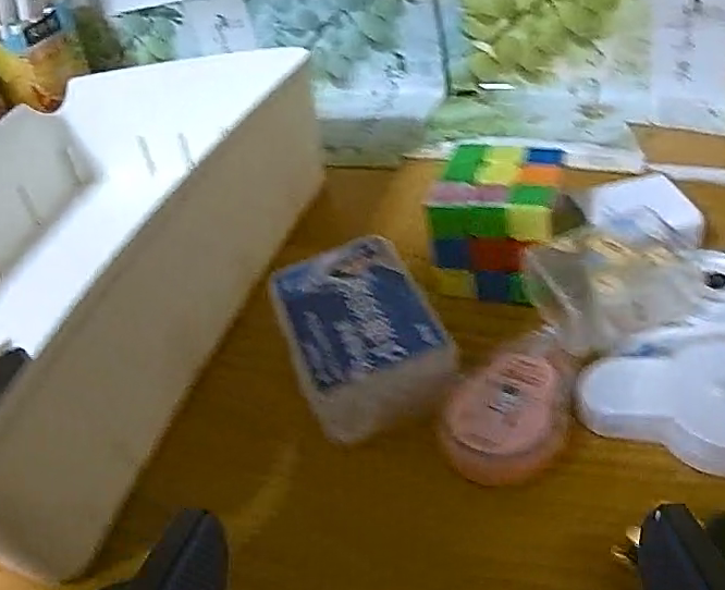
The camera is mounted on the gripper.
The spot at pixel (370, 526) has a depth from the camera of 9.3 inches.
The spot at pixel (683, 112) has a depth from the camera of 16.2 inches.
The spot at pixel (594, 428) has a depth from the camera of 9.5 inches.
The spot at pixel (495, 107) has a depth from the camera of 18.2 inches.
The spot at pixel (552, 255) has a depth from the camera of 10.2 inches.
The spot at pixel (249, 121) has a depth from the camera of 12.7 inches.
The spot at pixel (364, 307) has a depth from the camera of 10.8 inches.
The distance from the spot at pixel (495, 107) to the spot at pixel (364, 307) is 9.9 inches.
